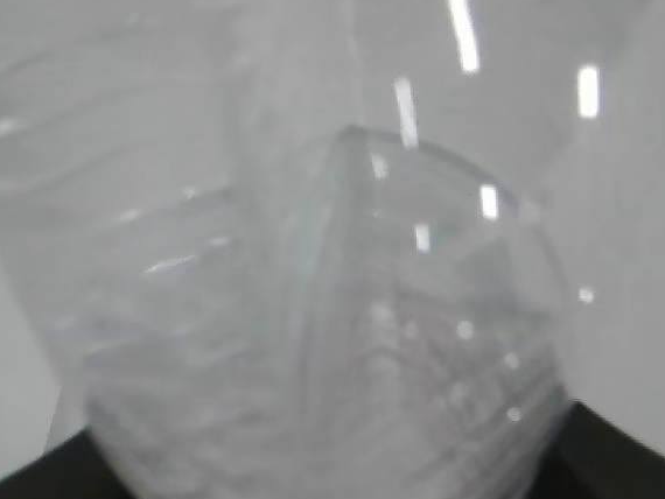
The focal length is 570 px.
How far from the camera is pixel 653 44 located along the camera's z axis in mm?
256

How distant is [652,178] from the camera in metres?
0.247

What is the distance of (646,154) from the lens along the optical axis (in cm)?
25.0

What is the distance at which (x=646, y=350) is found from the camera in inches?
9.48

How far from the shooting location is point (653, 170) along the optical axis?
0.812 feet

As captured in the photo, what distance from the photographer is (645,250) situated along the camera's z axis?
24.6 cm

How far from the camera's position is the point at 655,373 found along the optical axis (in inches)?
9.38
